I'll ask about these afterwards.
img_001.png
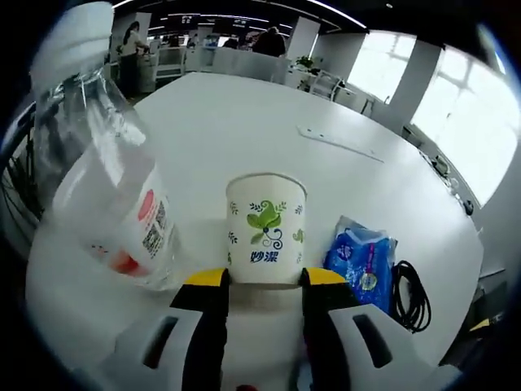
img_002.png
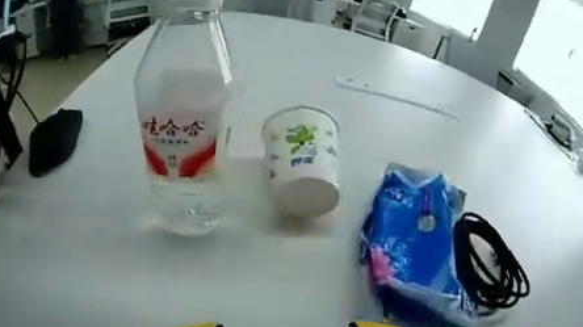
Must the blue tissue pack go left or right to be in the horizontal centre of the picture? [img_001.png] Left.
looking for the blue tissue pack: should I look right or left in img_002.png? Right.
